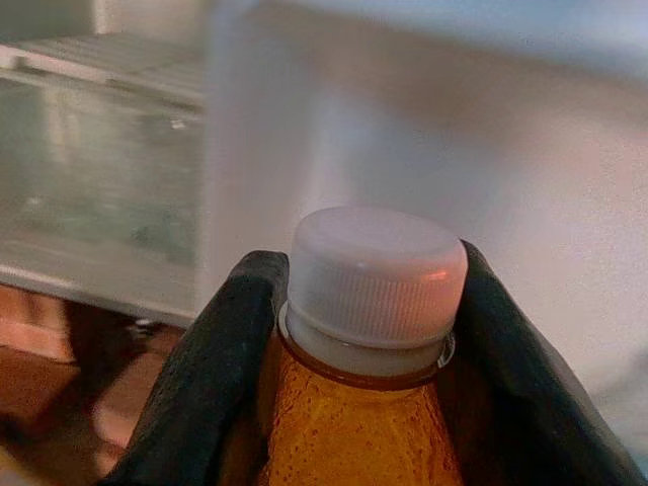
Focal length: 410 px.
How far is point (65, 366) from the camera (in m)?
0.610
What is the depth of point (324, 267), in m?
0.062
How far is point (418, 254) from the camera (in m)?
0.062
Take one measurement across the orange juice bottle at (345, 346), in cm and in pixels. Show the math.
Actual size ~ 2.8 cm
Edges: (283, 345), (453, 349)
Size in the image = sqrt((453 - 283)**2 + (349 - 345)**2) = 170 px
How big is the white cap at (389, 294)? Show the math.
Actual size ~ 2.7 cm
Edges: (289, 276), (457, 307)
Size in the image = sqrt((457 - 289)**2 + (307 - 276)**2) = 171 px
